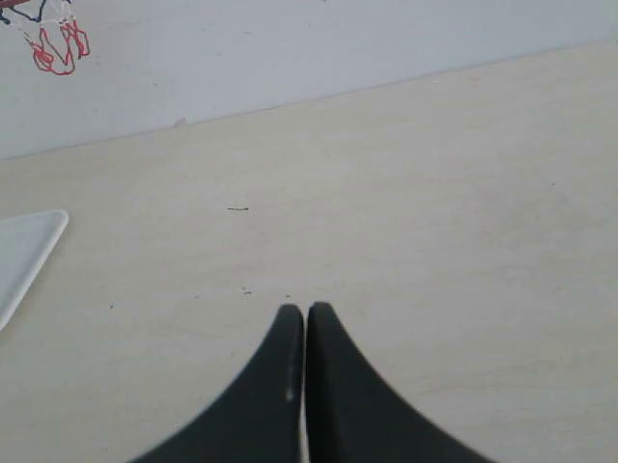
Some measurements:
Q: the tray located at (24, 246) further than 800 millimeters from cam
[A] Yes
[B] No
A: B
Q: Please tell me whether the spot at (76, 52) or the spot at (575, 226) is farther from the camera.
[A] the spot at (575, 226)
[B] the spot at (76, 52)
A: B
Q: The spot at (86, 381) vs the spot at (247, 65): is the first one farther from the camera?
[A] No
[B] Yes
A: A
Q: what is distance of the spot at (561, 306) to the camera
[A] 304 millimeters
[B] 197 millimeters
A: A
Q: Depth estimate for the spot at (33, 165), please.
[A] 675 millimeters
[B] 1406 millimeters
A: A
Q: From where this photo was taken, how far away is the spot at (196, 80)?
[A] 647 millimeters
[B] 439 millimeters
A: A
